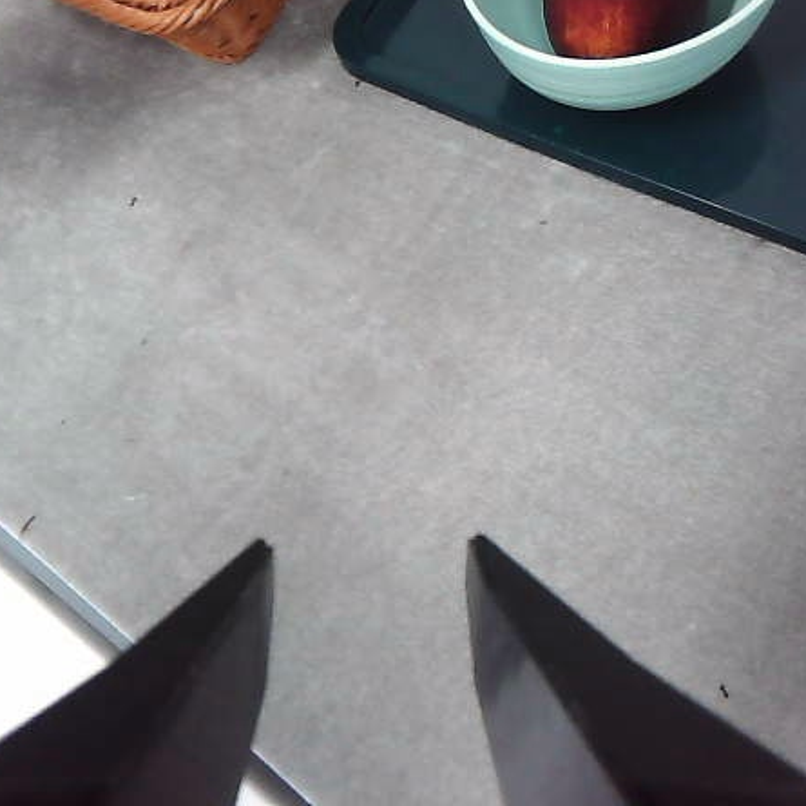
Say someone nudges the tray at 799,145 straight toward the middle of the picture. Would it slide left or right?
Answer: left
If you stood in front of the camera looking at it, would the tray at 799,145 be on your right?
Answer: no
